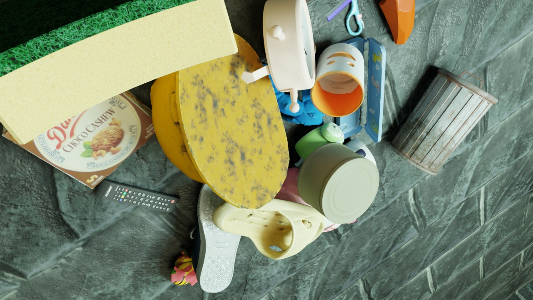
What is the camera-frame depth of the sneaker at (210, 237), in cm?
73.4
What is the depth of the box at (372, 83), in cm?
71.5
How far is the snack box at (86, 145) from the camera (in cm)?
53.3
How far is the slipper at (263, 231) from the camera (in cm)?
68.9
